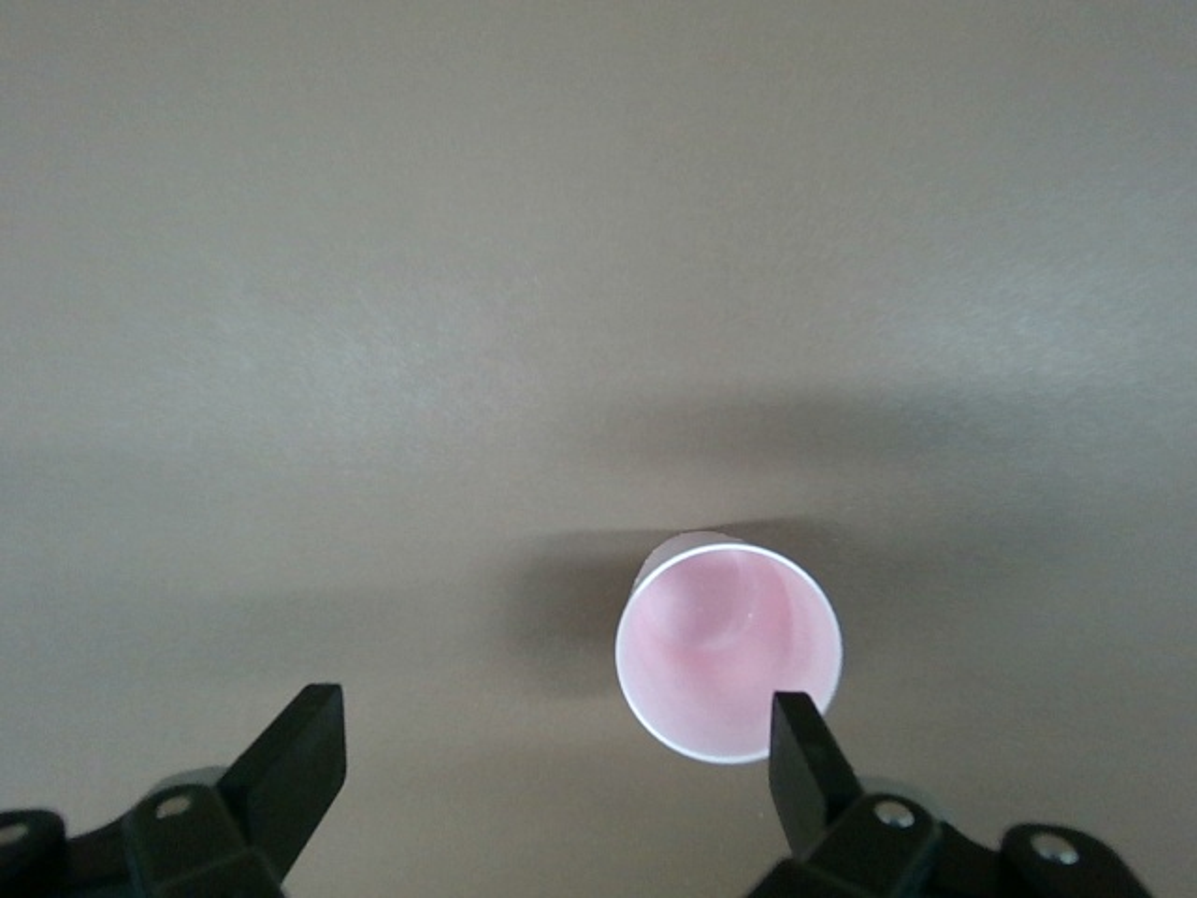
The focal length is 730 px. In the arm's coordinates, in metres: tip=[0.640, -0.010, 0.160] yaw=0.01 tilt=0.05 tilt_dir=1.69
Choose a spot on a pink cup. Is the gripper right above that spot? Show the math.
Pink cup: pixel (724, 625)
Where the gripper would land: (584, 582)
Offset right in the image ~ 0.063 m
Offset up in the image ~ -0.020 m
Image right, in the arm's axes = (cos(yaw), sin(yaw)) = (cos(0.01), sin(0.01)) = (1.000, 0.010)
Image up, in the arm's axes = (-sin(yaw), cos(yaw)) = (-0.010, 1.000)
Move = offset right * image right + offset up * image up = 0.063 * (1.000, 0.010) + (-0.020) * (-0.010, 1.000) = (0.063, -0.019) m
New position = tip + move = (0.640, -0.010) + (0.063, -0.019) = (0.703, -0.029) m
Length of the move = sqrt(0.063**2 + (-0.019)**2) = 0.066 m
Lined up (within 0.02 m)? 0.066 >= 0.02, so no
